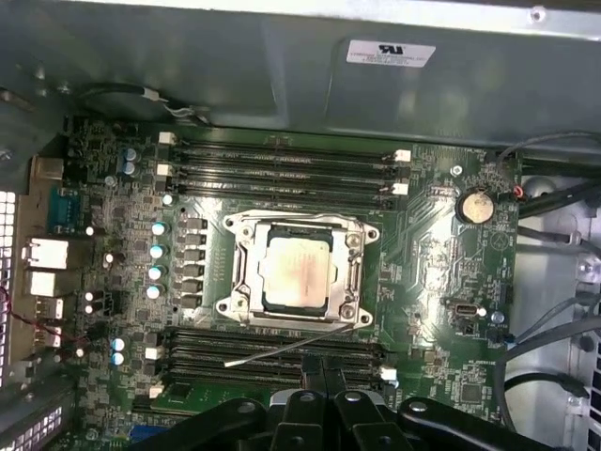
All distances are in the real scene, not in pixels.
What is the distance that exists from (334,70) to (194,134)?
4.86 inches

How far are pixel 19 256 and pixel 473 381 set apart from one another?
29.3 centimetres

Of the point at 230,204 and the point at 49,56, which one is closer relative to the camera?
the point at 49,56

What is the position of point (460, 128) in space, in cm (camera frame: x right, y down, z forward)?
(9.5, -5.9, 21.7)

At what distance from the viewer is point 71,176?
23.2 cm

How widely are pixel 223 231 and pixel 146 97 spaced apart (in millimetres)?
92

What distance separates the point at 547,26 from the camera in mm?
97

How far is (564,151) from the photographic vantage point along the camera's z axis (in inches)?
9.48

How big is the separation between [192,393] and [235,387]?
27 millimetres

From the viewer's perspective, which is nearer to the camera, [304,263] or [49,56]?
[49,56]

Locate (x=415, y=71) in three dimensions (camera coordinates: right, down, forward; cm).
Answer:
(4.7, -6.4, 15.0)

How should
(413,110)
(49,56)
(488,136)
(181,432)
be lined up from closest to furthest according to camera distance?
(181,432), (49,56), (413,110), (488,136)

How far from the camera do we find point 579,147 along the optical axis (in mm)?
230

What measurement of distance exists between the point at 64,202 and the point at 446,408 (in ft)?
0.80

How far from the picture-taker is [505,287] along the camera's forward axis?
241 mm

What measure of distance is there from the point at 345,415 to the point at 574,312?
23.8cm

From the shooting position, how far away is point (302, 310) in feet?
0.80

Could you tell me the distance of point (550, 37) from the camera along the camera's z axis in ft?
0.32

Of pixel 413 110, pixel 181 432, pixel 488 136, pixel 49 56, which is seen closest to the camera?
pixel 181 432

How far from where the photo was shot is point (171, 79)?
183 mm

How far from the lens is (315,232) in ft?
0.80

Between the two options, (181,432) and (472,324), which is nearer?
(181,432)

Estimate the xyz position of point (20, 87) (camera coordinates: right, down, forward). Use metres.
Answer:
(-0.130, -0.066, 0.172)
